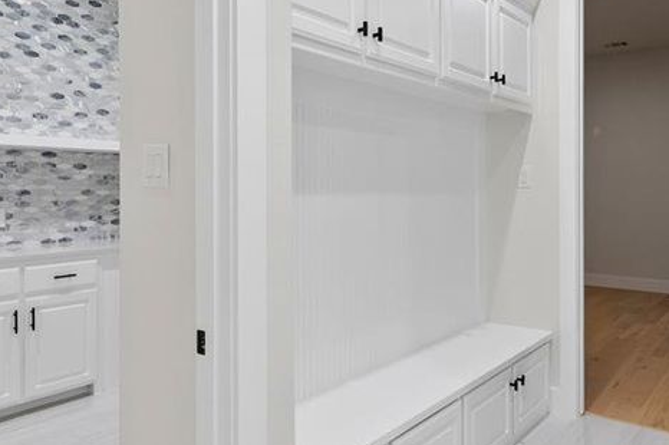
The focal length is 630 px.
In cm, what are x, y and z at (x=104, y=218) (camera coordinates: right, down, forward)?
(-158, -3, 431)

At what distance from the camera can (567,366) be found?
3330mm

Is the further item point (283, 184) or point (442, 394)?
point (442, 394)

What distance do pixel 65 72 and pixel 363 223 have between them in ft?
8.26

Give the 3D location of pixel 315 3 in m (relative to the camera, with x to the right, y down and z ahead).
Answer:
(-0.06, -0.69, 1.93)

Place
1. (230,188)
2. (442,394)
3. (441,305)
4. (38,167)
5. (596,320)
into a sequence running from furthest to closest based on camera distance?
1. (596,320)
2. (38,167)
3. (441,305)
4. (442,394)
5. (230,188)

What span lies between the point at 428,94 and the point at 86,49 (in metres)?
2.54

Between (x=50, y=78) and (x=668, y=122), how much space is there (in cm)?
635

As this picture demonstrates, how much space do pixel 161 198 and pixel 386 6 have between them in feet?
3.84

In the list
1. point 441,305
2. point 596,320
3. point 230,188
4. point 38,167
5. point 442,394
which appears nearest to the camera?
point 230,188

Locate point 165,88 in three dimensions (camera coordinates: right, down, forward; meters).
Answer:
(-0.43, -0.35, 1.59)

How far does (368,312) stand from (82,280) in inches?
72.4

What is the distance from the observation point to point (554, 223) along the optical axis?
3.32 meters

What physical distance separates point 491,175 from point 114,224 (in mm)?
2558

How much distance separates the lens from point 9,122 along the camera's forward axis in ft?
12.2

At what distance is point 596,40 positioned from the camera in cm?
662

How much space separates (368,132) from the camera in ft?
8.70

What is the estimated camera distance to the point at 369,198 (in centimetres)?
267

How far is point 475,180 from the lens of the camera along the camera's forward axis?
3481 mm

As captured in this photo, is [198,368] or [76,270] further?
[76,270]

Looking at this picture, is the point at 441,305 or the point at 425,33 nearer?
the point at 425,33

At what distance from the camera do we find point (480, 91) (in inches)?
113

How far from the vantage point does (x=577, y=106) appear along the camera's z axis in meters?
3.26
